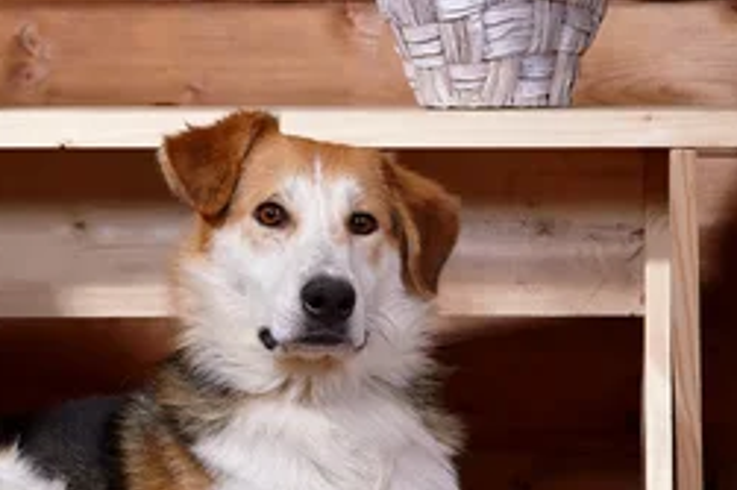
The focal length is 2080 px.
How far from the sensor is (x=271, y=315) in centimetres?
286

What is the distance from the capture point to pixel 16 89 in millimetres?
4128

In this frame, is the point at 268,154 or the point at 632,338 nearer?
the point at 268,154

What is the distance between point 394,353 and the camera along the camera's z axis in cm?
302

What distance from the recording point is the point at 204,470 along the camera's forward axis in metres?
2.96

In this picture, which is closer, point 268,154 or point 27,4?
point 268,154

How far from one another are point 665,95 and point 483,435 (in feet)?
2.43

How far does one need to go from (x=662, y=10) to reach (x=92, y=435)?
1450mm

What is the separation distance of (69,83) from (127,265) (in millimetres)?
835

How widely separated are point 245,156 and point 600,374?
1.28m

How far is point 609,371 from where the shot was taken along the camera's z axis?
4.00 m

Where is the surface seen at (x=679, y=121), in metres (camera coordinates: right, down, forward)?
(0.46, -0.18, 3.07)

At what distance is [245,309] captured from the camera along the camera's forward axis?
2.94 meters

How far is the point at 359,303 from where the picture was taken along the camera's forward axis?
2.84 metres

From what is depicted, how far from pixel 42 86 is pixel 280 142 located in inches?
50.7

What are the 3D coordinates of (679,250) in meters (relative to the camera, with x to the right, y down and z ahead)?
(0.48, 0.01, 3.23)

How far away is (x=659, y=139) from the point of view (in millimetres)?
3079

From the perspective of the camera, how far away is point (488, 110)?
3.09 meters

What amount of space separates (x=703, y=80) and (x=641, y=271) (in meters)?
0.70

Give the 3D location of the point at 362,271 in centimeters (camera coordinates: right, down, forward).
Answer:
(-1, 4, 289)

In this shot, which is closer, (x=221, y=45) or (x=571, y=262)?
(x=571, y=262)
